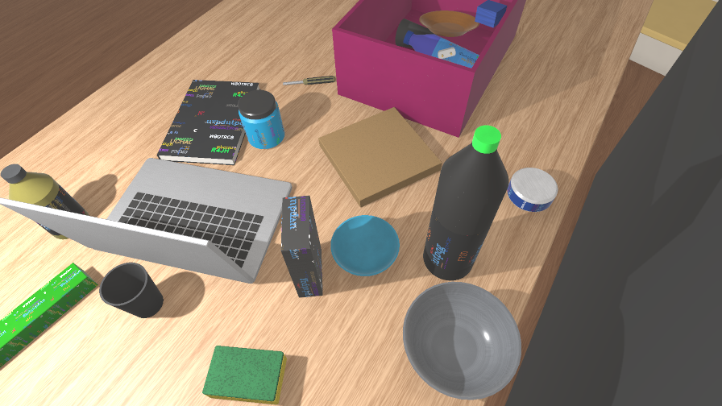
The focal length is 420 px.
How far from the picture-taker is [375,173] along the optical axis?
81.9cm

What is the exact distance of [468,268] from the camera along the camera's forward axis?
696mm

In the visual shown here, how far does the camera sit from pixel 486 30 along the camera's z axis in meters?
1.107

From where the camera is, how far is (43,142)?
922mm

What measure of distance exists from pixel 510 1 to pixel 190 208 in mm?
879

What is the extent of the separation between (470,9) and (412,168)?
0.540 metres

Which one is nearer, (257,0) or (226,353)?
(226,353)

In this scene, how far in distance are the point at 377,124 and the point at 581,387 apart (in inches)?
25.94

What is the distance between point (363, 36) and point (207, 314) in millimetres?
589

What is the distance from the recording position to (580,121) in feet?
3.015

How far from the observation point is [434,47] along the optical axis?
3.129 feet

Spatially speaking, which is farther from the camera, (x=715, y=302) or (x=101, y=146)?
(x=101, y=146)

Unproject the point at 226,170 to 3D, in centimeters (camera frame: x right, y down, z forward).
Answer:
(-27.6, -6.7, 86.5)

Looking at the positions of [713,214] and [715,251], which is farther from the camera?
[713,214]

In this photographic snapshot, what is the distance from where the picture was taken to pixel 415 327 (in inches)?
25.46

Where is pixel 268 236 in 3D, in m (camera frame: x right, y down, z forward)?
(-0.167, 0.060, 0.761)

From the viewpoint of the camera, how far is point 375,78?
89.0 centimetres
